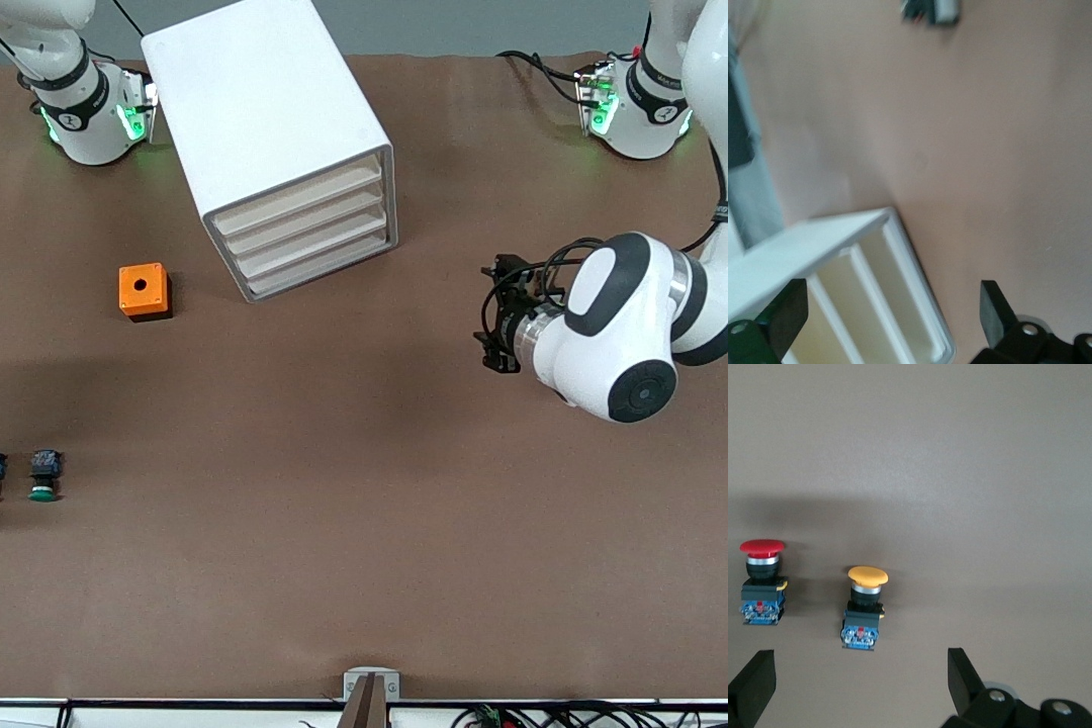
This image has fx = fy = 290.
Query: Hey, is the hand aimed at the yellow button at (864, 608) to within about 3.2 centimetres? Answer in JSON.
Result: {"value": true}
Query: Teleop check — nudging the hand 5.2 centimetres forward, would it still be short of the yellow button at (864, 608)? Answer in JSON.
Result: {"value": true}
